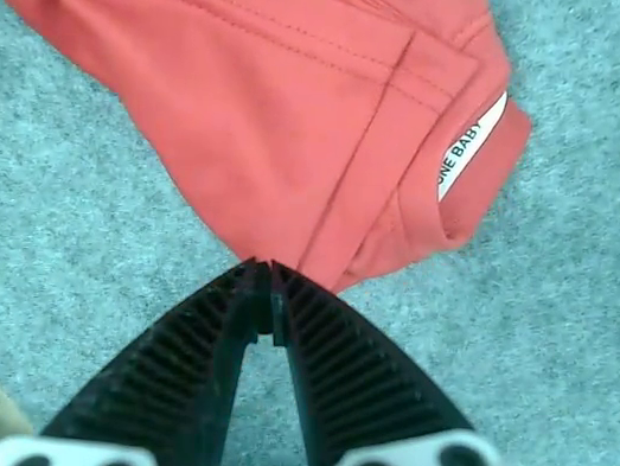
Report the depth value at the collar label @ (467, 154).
~7.5 inches
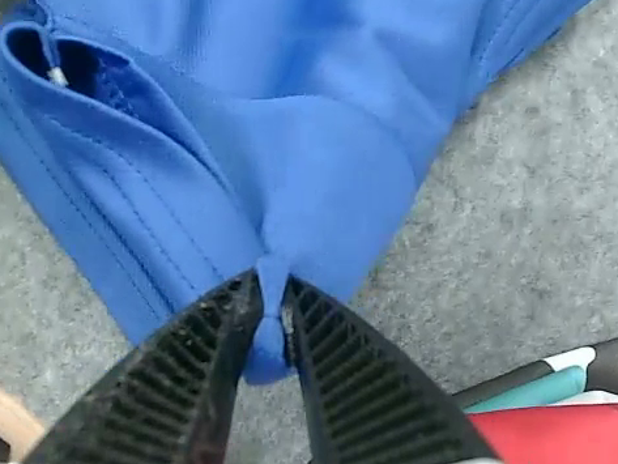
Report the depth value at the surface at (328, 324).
~4.7 inches
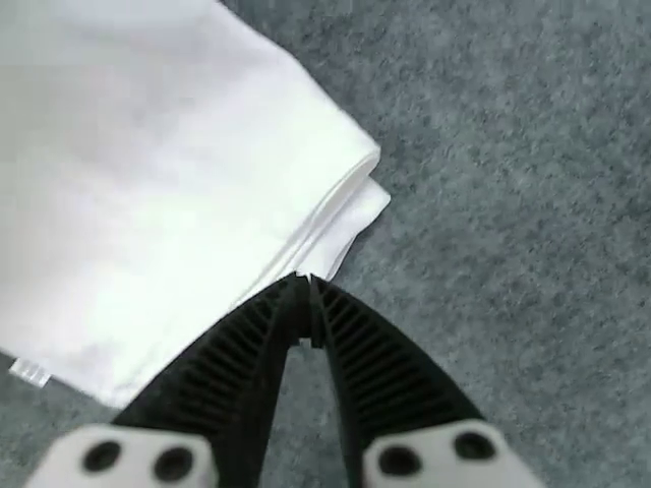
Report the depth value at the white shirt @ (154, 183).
~7.2 inches
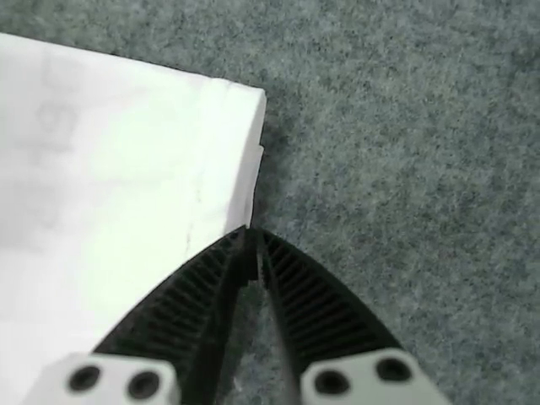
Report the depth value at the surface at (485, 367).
~6.4 inches
